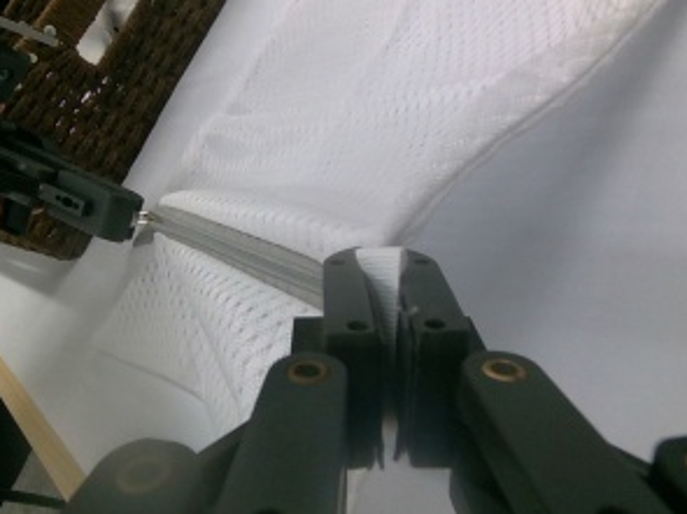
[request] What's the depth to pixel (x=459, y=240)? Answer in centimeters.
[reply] Around 19.1 cm.
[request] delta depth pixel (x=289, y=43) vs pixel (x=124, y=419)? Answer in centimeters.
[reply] Close to 7.3 cm.
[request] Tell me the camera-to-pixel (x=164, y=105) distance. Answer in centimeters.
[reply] Pixel (x=164, y=105) sits about 45.0 cm away.
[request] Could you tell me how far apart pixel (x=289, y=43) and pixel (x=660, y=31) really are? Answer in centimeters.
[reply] About 23.7 cm, straight-line.
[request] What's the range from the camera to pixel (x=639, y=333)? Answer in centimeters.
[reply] Estimated at 14.1 cm.
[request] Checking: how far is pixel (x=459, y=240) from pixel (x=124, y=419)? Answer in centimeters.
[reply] Roughly 20.9 cm.
